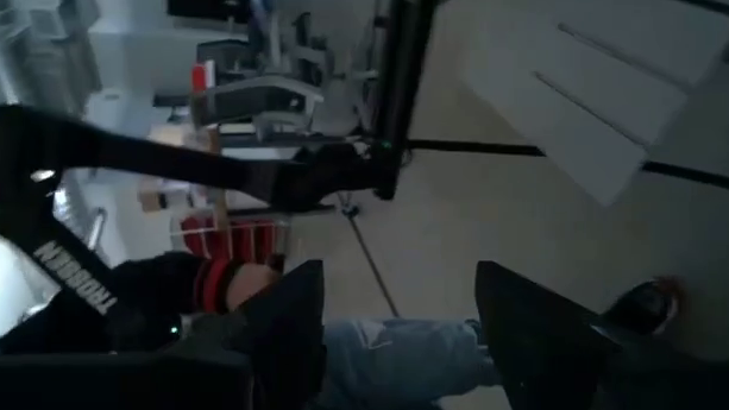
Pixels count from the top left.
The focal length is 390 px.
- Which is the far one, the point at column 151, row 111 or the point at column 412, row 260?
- The point at column 151, row 111.
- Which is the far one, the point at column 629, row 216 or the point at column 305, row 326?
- The point at column 629, row 216.
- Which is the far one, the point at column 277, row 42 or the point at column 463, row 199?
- The point at column 277, row 42.
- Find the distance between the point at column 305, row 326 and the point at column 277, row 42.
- 1.98 m.
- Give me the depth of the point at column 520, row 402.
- 0.08 m.
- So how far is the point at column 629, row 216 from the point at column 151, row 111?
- 5.25 m.
